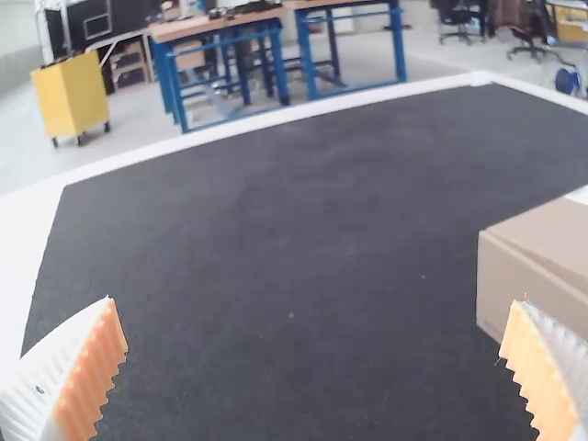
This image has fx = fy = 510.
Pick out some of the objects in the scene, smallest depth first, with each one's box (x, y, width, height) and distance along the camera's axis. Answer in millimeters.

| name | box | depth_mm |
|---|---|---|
| brown cardboard box | [477, 187, 111, 155] | 308 |
| blue cable reel | [555, 66, 27, 30] | 3447 |
| yellow rolling cabinet | [31, 51, 79, 96] | 3860 |
| blue metal workbench | [152, 8, 137, 125] | 4266 |
| office chair | [506, 0, 59, 63] | 4676 |

